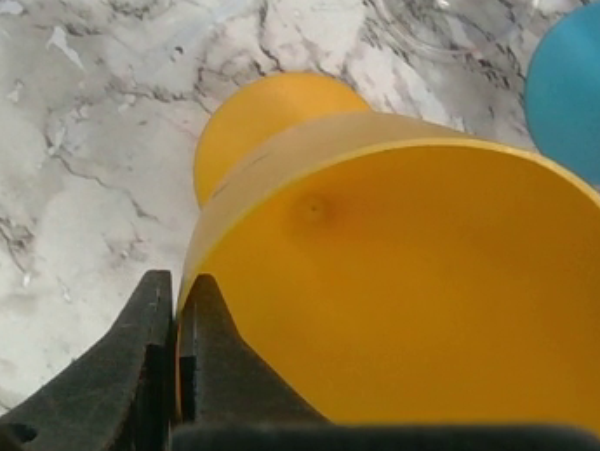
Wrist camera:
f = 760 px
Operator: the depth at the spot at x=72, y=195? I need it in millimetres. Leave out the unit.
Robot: 288
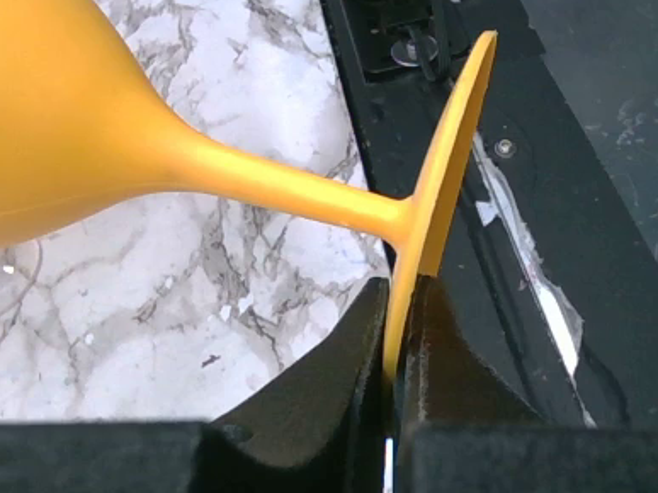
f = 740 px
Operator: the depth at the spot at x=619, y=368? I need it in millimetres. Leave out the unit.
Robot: 319
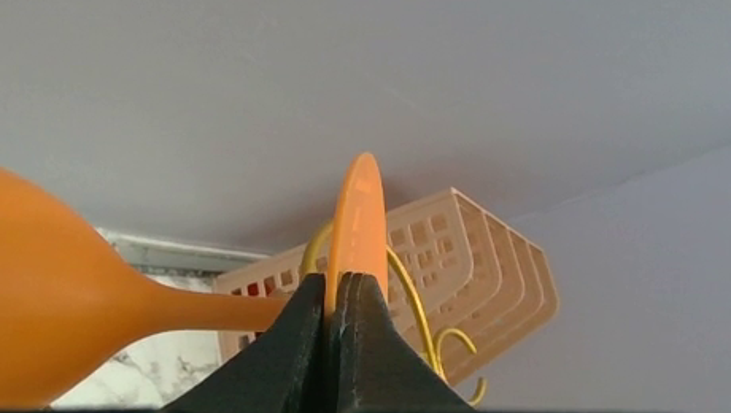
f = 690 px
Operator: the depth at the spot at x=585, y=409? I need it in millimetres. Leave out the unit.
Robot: 944
